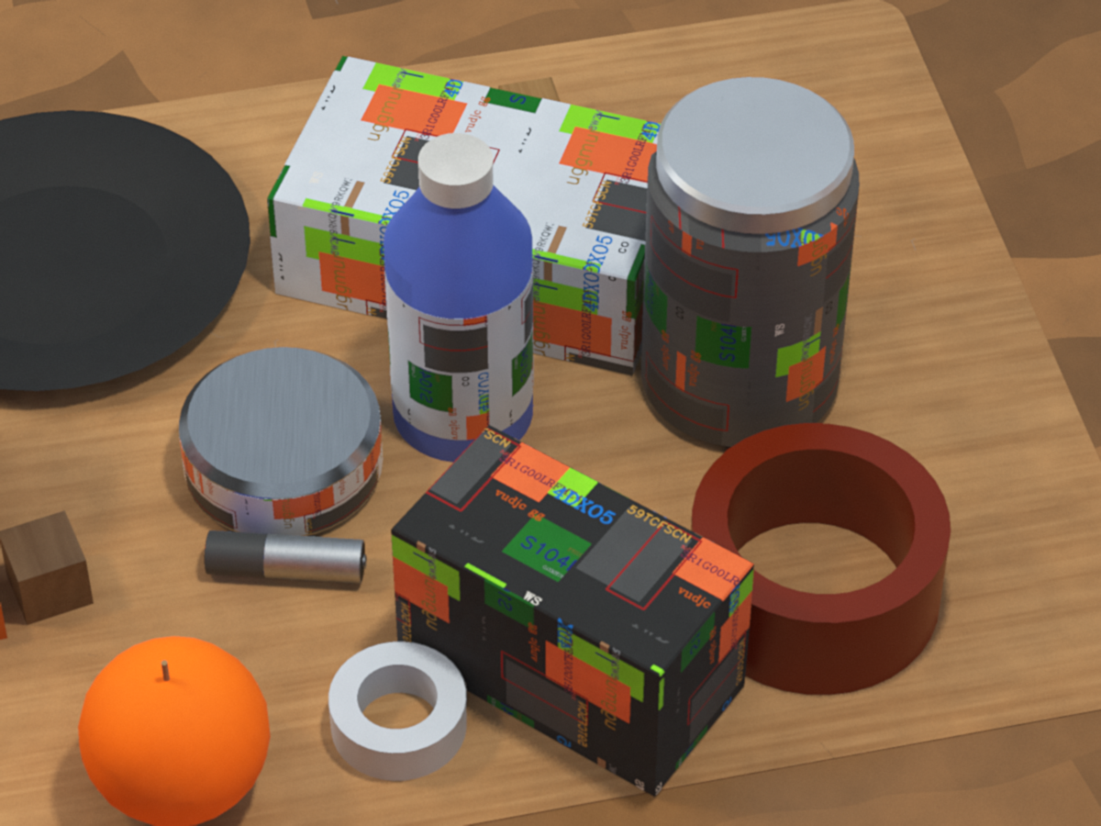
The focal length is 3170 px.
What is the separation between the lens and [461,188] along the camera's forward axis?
4.140ft

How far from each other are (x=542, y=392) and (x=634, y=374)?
42mm

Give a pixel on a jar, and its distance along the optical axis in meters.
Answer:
[747,259], 1.275 meters

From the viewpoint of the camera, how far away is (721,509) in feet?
4.210

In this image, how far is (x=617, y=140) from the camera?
1.407m

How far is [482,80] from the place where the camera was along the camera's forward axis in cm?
152.4

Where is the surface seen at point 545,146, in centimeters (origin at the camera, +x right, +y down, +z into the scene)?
(-0.2, -11.8, 140.4)

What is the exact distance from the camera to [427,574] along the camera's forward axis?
1.241 m

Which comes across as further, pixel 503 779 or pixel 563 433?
pixel 563 433

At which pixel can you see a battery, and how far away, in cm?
(284, 556), 130.8 cm

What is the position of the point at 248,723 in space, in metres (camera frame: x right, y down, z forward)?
(-0.115, 0.118, 1.208)

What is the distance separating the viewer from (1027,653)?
1295mm

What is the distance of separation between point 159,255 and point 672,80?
266 millimetres

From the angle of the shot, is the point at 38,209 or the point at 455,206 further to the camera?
the point at 38,209

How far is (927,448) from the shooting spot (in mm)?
1369

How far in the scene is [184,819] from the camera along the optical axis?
1.210 metres

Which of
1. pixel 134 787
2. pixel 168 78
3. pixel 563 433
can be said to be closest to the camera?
pixel 134 787

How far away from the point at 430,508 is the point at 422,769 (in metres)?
0.104

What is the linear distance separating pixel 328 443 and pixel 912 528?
245mm
